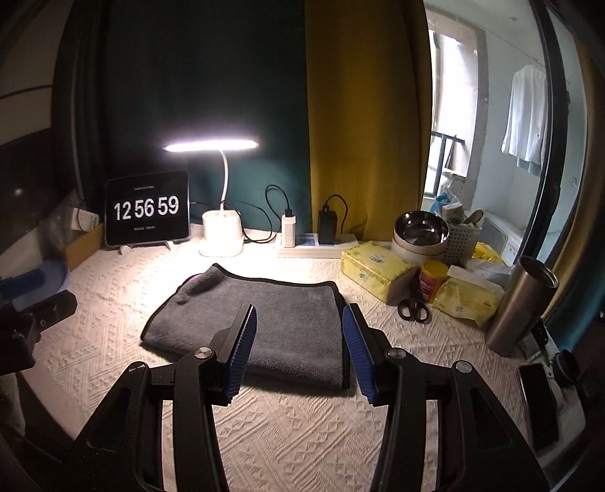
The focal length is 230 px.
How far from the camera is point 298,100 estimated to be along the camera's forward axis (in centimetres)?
41.4

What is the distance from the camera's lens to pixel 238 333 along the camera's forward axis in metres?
0.089

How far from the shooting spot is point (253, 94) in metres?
0.405

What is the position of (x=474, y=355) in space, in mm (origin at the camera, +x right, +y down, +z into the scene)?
(273, 168, 257)

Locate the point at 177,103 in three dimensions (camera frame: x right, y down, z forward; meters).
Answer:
(-0.292, -0.346, 0.424)

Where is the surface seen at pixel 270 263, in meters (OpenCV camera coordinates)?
(-0.059, 0.033, 0.480)

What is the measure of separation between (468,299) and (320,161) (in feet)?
1.332

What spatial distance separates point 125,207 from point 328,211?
1.658ft

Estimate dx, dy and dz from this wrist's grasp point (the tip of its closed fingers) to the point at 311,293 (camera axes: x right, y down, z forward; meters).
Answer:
(0.019, 0.040, 0.262)

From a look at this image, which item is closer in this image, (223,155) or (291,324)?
(291,324)

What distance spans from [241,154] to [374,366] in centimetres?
50.2

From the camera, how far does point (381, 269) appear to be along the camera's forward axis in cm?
38.3

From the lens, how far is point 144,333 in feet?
0.897

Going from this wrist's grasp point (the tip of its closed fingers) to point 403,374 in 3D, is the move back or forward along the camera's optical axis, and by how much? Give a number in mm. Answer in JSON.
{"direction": "back", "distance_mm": 66}

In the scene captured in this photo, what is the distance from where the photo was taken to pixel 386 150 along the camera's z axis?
0.419m

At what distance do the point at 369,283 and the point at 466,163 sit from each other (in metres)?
2.080

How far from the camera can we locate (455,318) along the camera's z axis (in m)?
0.333

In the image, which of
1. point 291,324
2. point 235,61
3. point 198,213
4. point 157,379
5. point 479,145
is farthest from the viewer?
point 479,145

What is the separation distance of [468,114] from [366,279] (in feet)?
7.216

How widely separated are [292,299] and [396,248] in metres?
0.226

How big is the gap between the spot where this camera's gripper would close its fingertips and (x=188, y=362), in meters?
0.073

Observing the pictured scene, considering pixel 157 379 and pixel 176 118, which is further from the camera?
pixel 176 118

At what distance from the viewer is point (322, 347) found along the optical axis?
0.953 ft

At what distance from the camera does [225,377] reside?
6.8 cm

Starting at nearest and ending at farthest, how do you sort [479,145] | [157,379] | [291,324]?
[157,379]
[291,324]
[479,145]

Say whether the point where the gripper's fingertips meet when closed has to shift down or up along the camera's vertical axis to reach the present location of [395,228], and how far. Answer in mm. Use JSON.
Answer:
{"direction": "up", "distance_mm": 76}

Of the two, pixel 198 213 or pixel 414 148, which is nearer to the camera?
pixel 414 148
